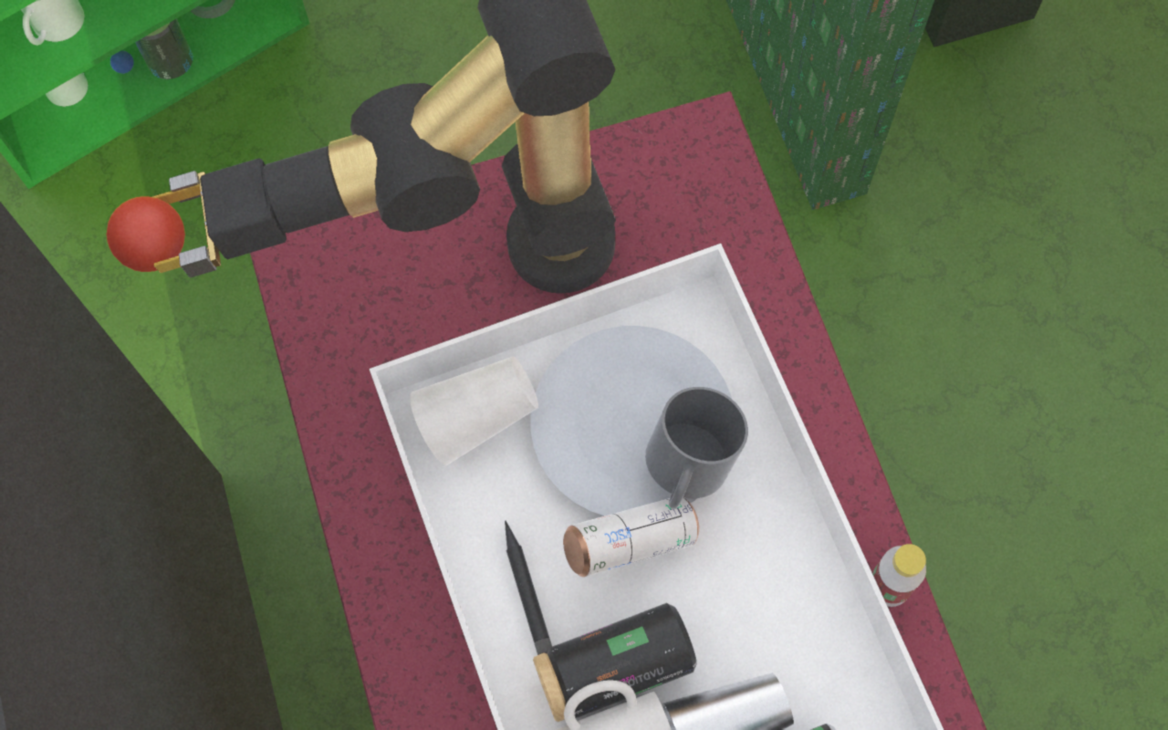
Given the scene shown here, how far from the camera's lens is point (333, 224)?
1765 mm

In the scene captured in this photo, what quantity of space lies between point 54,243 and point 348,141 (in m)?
1.430

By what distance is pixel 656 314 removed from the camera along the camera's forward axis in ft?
5.635

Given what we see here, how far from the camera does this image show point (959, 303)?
2.582 metres

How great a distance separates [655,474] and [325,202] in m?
0.454

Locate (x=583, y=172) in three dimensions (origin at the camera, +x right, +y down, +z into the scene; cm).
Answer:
(0.0, -19.3, 154.0)

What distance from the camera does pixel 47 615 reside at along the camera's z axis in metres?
1.315

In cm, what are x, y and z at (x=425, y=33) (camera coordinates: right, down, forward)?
(-28.6, -59.8, 278.2)

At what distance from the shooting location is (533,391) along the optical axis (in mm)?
1632

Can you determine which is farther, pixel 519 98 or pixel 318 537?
pixel 318 537

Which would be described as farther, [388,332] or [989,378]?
[989,378]

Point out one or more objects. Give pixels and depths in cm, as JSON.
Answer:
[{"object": "jar", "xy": [619, 657], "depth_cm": 150.9}, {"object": "bottle", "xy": [900, 573], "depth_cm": 150.5}]

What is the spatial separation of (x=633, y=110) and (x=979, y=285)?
0.669m

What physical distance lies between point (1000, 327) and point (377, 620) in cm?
136.4

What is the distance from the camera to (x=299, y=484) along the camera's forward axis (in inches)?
97.84

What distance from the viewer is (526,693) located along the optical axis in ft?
5.155

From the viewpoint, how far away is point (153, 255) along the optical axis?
1396mm

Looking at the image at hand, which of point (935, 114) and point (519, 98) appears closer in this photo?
point (519, 98)
